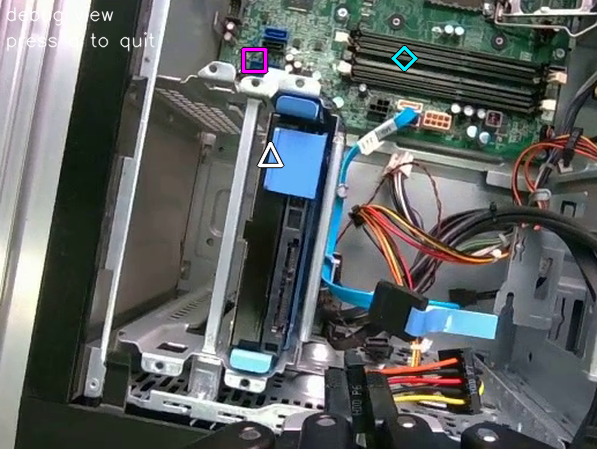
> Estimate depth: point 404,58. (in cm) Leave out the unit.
31.3
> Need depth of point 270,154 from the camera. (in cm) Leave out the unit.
18.5
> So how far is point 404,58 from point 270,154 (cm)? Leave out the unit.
17.7
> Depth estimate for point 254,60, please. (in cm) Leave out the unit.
32.6
